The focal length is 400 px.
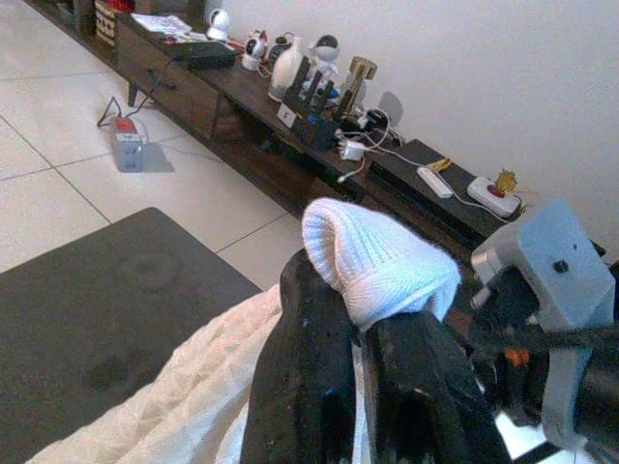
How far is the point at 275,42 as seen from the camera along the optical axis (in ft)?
4.610

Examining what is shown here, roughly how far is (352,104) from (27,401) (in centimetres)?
115.2

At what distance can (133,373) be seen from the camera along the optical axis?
0.507m

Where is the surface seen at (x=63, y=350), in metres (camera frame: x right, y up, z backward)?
(-0.317, -0.146, -0.500)

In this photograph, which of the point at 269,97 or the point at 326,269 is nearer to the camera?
the point at 326,269

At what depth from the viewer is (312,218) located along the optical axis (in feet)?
0.271

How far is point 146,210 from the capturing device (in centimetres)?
73.0

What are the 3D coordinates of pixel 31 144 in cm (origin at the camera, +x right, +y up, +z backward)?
(-87.3, 28.9, -121.2)

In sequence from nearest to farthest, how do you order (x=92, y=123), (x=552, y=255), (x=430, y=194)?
(x=552, y=255) → (x=430, y=194) → (x=92, y=123)

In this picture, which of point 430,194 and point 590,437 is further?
point 430,194

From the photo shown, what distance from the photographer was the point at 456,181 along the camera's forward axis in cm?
115.6

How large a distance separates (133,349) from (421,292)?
545 mm

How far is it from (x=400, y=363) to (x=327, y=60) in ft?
4.403

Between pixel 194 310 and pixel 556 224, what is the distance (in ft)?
1.755

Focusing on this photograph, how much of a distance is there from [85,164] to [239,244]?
0.553 m

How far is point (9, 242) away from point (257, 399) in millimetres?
1175

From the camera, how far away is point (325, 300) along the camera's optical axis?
7.2 centimetres

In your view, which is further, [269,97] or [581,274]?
[269,97]

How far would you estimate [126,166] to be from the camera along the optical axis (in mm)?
1249

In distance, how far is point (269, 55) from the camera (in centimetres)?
135.1

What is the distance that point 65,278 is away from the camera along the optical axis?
57.0 centimetres

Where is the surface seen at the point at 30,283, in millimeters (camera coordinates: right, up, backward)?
(-396, -66, -551)

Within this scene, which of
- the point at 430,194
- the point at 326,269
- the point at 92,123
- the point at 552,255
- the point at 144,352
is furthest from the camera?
the point at 92,123
